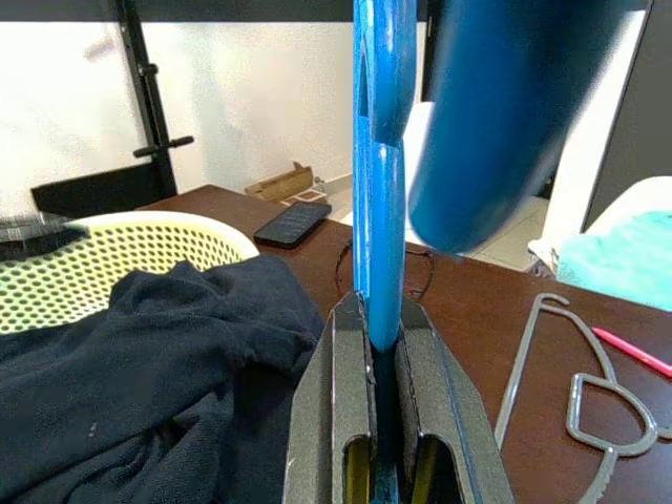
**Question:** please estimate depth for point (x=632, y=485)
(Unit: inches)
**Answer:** 11.5in, roughly.

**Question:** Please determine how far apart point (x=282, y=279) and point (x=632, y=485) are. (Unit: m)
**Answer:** I get 0.313m.

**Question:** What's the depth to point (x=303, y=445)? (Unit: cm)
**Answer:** Its depth is about 6.4cm.

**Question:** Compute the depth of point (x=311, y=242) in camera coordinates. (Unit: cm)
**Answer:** 65.2cm, roughly.

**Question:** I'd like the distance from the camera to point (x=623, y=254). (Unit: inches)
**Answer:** 26.1in.

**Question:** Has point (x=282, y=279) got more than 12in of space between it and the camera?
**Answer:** yes

